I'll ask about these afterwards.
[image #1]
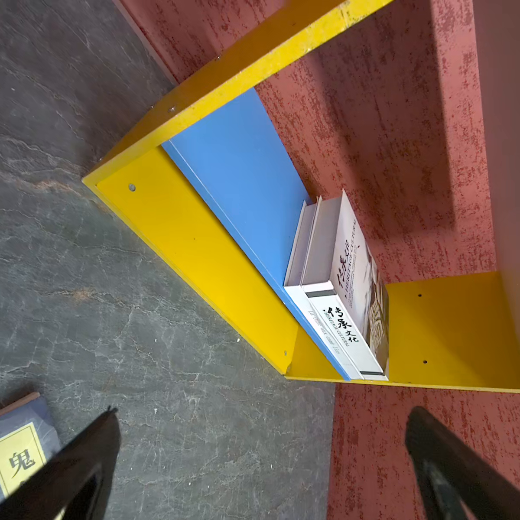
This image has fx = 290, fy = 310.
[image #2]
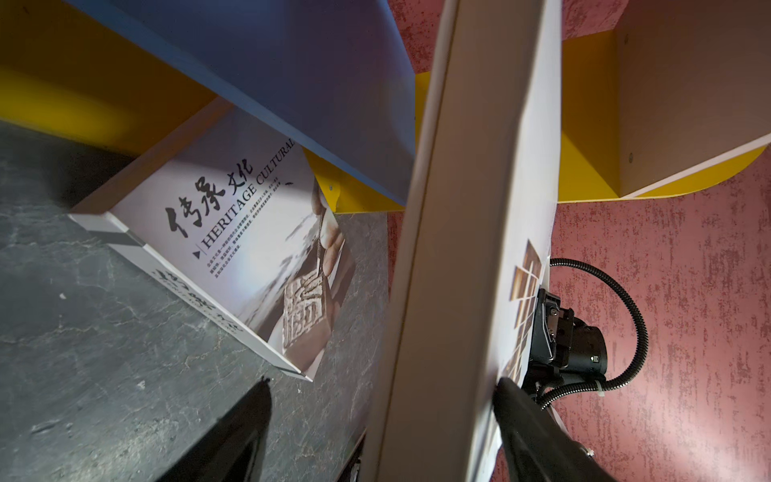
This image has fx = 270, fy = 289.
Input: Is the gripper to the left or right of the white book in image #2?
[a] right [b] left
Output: [a]
